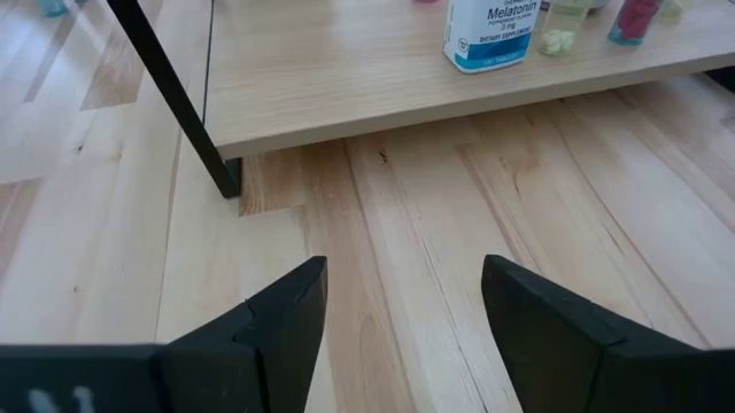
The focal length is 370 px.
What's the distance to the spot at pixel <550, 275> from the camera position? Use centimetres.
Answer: 20.9 cm
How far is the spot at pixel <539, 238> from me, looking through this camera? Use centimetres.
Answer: 22.4 cm
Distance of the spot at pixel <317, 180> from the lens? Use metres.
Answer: 0.258 m
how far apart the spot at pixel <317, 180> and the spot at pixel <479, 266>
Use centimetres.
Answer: 12.0 cm
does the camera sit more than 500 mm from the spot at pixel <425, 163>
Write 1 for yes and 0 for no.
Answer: 0
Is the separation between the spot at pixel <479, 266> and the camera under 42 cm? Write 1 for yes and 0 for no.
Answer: 1
